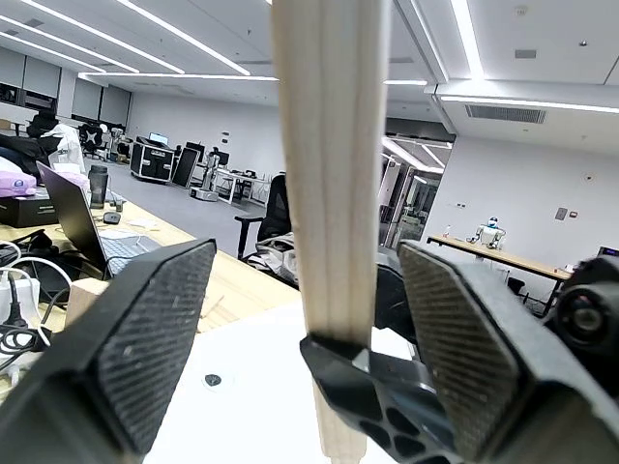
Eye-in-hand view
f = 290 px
Is it the spot at <349, 155> or the spot at <124, 223> that's farther from the camera? Return JSON. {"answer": "spot at <124, 223>"}
From the camera's point of view, how much farther is the spot at <238, 391> than the spot at <450, 311>, in centimeters? Return JSON. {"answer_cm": 41.8}
What's the camera's distance to the spot at <463, 393>, in centimeters? Return JSON. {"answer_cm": 6.3}
Please give distance of the spot at <432, 380> from the spot at <450, 311>. [centimeters] Return JSON. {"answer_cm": 2.1}
Would you say the spot at <432, 380> lies more than 20 cm from where the camera is? Return JSON. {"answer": false}
How far would I have to move to get from the spot at <238, 391> to the spot at <43, 207> in a straight line, in centimeters? Return JSON. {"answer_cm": 93.3}
The spot at <43, 207> is how far from the camera, in centimeters? Return JSON. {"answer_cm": 93.9}
How far is the spot at <124, 223> away from the spot at <463, 393>, in centimeters? Return JSON. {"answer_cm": 142.3}
